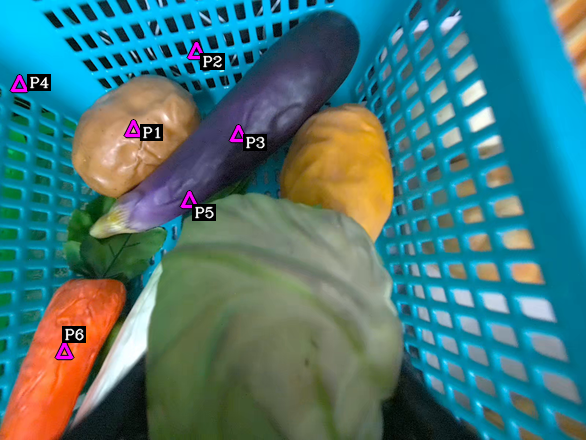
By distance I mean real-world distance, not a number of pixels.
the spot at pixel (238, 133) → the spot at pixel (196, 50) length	70 mm.
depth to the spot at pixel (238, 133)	137 mm.
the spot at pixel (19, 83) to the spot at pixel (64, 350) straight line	145 mm.
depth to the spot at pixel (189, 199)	149 mm.
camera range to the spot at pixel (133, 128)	138 mm.
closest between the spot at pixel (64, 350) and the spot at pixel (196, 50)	The spot at pixel (64, 350).
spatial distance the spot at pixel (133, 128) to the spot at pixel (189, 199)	51 mm.
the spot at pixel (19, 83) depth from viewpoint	126 mm.
